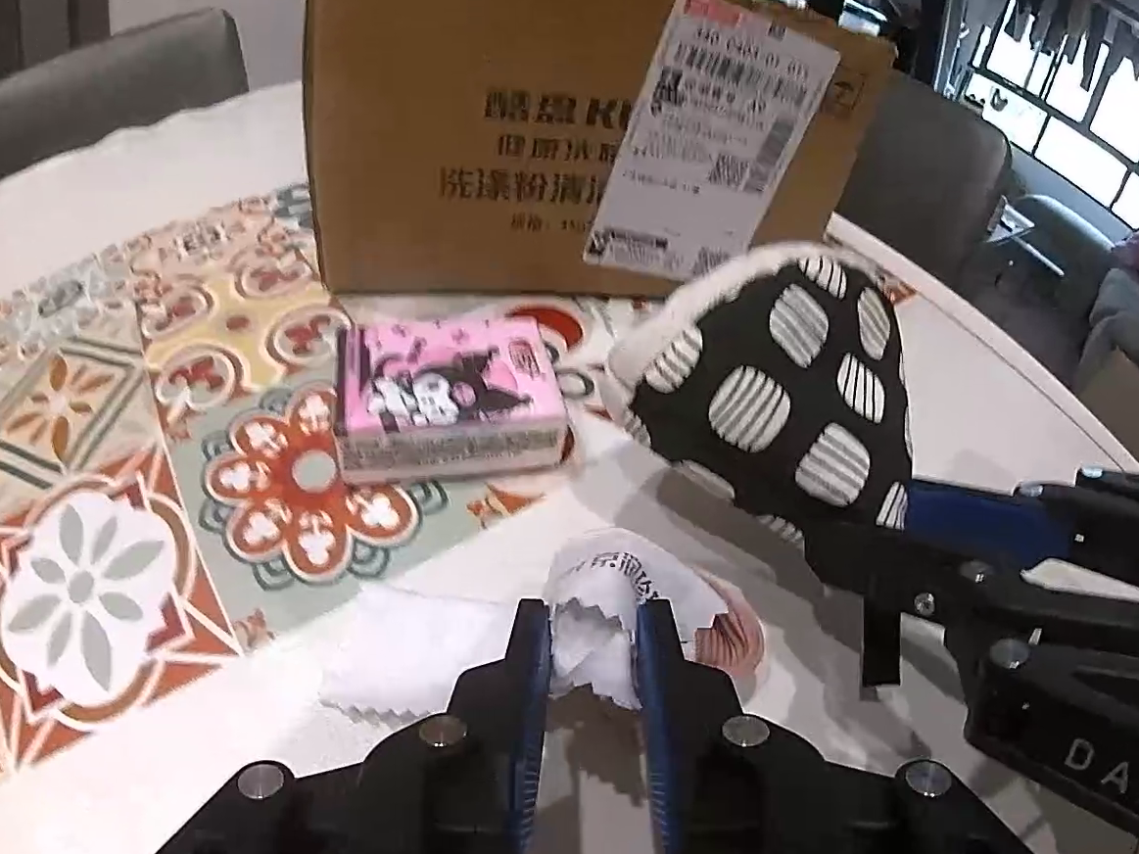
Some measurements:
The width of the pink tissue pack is 7cm.
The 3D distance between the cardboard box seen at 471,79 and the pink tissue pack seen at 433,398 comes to 12cm.
